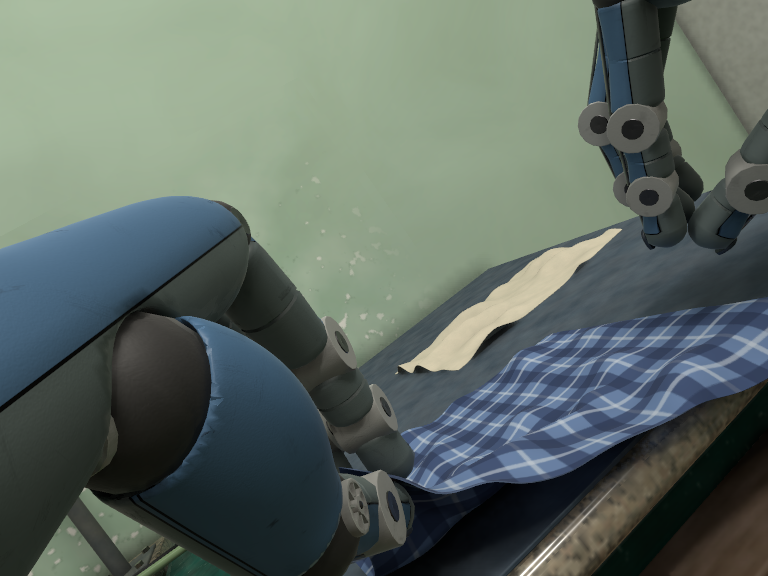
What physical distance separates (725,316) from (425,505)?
0.212 m

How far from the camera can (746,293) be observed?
1.105 ft

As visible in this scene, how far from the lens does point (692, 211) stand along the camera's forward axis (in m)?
0.333

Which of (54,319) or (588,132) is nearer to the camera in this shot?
(54,319)

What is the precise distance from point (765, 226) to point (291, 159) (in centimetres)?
81.6

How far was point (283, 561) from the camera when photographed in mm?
138

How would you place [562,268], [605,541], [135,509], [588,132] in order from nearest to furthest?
1. [135,509]
2. [605,541]
3. [588,132]
4. [562,268]

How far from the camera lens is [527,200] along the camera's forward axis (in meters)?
1.182

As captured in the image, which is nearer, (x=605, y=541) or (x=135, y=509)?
(x=135, y=509)

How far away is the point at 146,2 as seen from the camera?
3.301ft

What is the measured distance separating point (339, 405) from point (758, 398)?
26.5 cm

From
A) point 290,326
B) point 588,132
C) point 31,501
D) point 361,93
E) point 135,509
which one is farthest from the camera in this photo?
point 361,93

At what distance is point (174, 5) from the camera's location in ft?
3.347

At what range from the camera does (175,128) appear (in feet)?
3.252

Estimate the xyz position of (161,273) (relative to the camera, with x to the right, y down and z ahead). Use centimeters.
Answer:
(-5.3, -0.3, 12.8)

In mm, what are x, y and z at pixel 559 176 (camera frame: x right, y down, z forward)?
(398, -253, 1214)

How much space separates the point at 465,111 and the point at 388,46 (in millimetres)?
213

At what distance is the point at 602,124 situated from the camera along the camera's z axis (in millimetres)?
332

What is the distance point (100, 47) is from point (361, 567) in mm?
1018

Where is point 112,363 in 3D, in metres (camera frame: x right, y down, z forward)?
(-0.052, 0.014, 0.103)

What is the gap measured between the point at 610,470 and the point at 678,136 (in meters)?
1.311

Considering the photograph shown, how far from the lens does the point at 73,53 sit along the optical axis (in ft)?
3.144

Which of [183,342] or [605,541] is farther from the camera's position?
[605,541]
